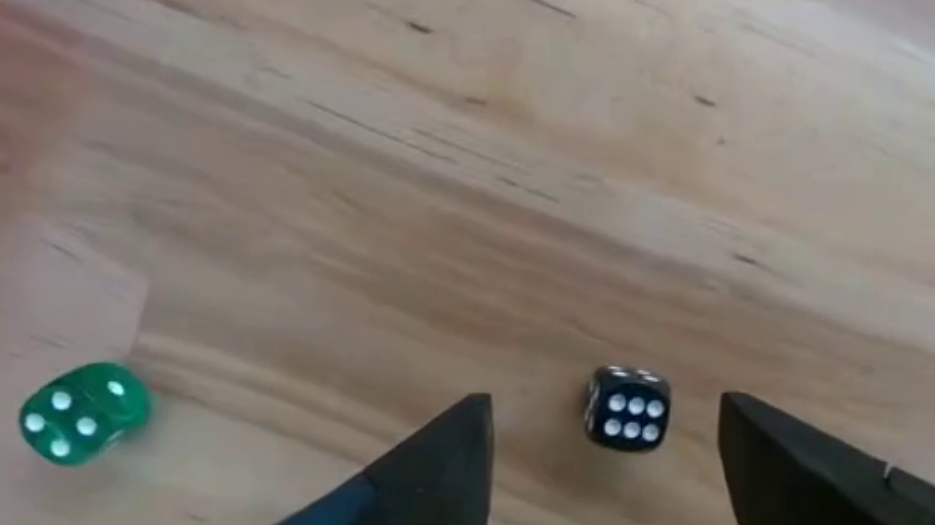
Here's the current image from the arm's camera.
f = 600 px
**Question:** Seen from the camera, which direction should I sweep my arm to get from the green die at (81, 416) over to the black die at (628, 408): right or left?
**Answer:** right

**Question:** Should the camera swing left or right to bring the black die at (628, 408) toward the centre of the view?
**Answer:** right

